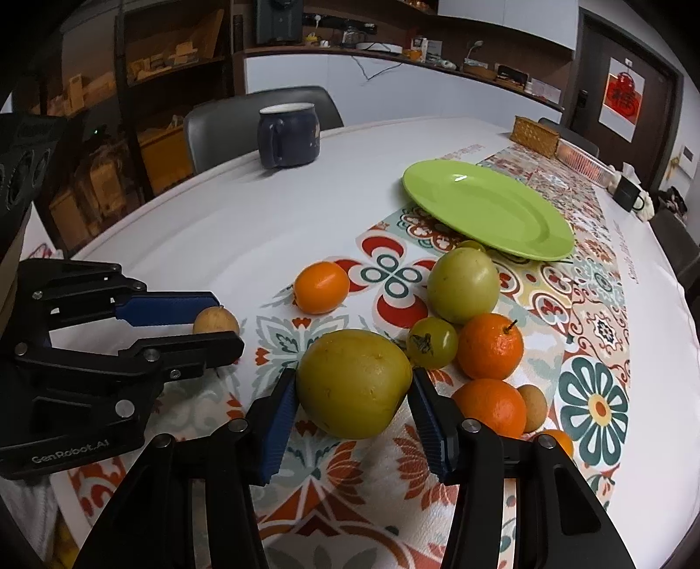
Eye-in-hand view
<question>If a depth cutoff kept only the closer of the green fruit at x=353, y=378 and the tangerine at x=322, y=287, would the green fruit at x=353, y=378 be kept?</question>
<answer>yes</answer>
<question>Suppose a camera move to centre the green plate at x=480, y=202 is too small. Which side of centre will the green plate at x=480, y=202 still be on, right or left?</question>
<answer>right</answer>
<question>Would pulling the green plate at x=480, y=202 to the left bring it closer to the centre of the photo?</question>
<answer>yes</answer>
